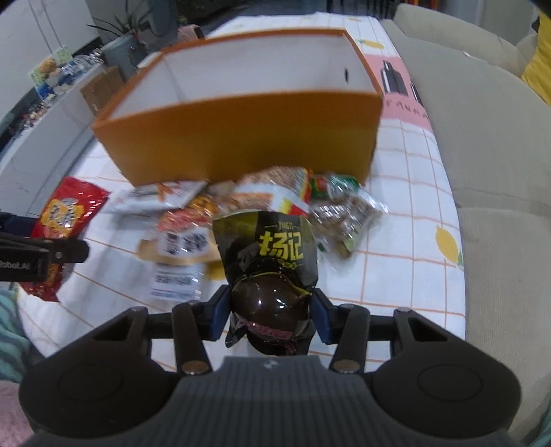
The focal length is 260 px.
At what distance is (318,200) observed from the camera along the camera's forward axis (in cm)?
22.9

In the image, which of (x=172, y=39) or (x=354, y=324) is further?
(x=172, y=39)

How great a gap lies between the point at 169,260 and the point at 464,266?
0.975ft

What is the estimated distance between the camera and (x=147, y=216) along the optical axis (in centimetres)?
27.2

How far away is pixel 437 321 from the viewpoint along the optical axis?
0.609ft

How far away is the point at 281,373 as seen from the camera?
0.052 m

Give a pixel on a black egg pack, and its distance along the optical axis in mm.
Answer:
(269,275), 124 mm

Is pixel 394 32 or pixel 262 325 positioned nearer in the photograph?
pixel 262 325

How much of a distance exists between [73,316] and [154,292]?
0.442 feet

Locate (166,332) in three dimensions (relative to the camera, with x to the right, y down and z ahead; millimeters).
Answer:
(-38, 37, 83)

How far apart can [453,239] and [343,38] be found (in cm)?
30.2

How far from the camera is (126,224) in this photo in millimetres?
277

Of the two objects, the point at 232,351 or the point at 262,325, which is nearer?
the point at 262,325

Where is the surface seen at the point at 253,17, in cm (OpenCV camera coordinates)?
(-7.0, -83.5, 74.0)

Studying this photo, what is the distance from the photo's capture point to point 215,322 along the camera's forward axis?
96 mm

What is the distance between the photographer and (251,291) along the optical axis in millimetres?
122

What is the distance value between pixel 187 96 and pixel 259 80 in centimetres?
13.0

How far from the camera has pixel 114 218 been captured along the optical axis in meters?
0.284
